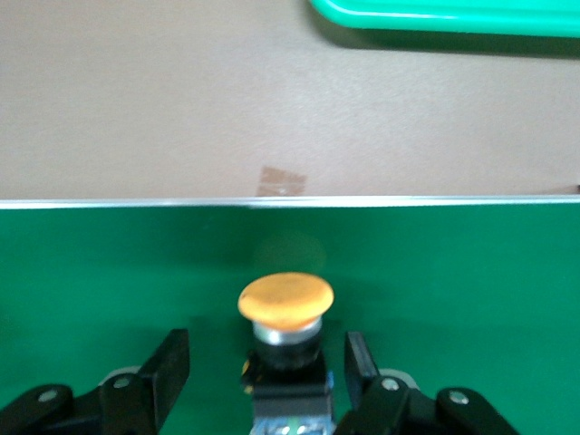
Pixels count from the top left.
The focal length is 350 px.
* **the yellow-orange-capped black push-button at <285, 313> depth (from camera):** 135 mm.
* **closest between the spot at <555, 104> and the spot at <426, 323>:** The spot at <426, 323>.
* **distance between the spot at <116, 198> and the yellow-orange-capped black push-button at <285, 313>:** 155 mm.
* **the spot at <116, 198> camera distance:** 229 mm.
